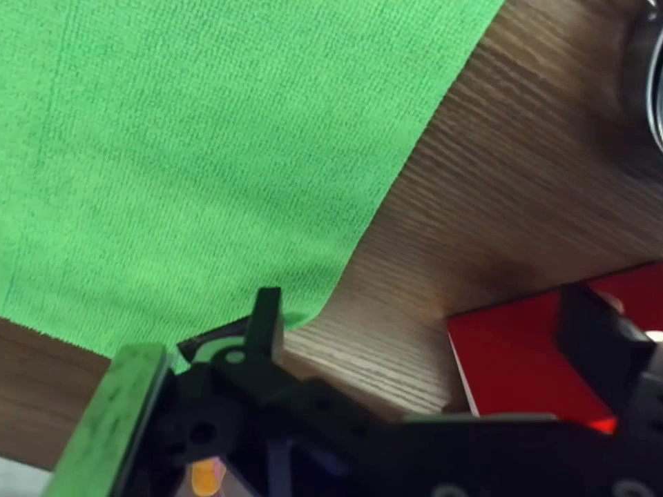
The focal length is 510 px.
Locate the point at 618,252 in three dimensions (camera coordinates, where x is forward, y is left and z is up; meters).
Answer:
(0.253, -0.144, -0.002)

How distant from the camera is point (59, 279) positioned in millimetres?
259

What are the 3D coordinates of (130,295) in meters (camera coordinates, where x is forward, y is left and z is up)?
(0.262, 0.103, -0.024)

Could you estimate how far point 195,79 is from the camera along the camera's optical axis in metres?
0.214

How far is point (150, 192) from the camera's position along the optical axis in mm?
236

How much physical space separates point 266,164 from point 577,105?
138mm

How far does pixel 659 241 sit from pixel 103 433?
0.260m

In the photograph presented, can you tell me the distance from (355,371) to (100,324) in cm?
14.0

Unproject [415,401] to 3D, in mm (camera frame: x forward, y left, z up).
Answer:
(301, -50, -91)

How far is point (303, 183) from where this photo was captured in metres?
0.234

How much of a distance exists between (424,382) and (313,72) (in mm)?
183

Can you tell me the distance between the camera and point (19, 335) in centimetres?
27.9

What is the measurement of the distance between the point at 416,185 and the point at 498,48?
0.066 m

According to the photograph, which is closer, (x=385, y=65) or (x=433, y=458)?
(x=433, y=458)

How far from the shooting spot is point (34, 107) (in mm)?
226

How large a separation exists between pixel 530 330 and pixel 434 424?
0.164 meters

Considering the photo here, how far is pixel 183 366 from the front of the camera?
0.281m

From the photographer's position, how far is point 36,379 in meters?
0.297

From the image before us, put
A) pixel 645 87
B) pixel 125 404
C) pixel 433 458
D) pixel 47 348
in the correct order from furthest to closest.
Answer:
pixel 47 348 → pixel 645 87 → pixel 125 404 → pixel 433 458

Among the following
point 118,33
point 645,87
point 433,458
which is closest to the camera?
point 433,458

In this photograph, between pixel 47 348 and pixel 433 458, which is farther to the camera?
pixel 47 348

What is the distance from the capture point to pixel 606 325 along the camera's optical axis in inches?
5.23

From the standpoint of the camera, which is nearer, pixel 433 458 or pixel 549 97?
pixel 433 458
